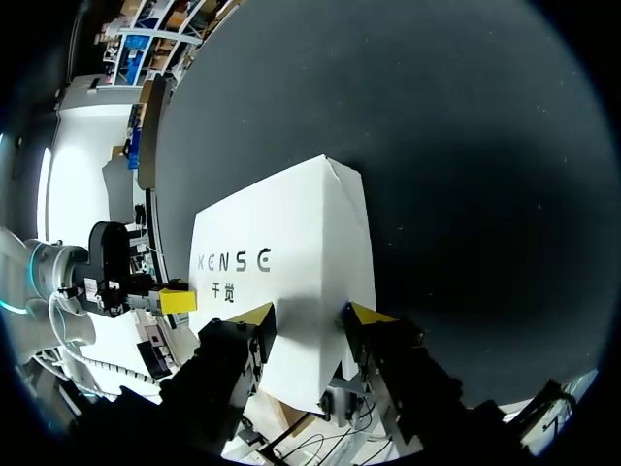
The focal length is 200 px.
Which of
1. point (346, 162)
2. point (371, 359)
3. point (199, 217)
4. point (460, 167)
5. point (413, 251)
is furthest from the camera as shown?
point (199, 217)

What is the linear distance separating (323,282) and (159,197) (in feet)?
2.398

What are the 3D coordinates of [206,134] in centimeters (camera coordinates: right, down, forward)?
(-17.9, -16.6, 28.1)

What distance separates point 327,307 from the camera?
9.8 cm

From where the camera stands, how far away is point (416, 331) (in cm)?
7.0

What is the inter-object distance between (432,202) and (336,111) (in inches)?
3.91

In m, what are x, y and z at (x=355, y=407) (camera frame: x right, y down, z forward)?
(0.236, 0.956, 0.806)

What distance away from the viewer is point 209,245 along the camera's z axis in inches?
7.22

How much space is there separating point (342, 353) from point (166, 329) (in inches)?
116.95

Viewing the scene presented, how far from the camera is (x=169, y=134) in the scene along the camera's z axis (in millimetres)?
466

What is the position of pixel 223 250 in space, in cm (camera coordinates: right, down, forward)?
(-7.5, 1.5, 16.1)

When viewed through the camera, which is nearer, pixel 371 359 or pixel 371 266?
pixel 371 359

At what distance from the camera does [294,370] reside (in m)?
0.100

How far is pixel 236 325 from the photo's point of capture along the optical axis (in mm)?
78

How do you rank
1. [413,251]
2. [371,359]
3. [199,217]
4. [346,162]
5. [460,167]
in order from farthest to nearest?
[199,217] → [346,162] → [413,251] → [460,167] → [371,359]

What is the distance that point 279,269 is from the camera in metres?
0.115

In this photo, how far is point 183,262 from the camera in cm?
41.4

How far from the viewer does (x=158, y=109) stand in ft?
4.266

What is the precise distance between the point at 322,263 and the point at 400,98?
0.120m

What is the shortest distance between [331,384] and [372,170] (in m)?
0.215

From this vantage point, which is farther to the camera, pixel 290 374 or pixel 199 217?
pixel 199 217

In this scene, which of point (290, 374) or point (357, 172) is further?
point (357, 172)
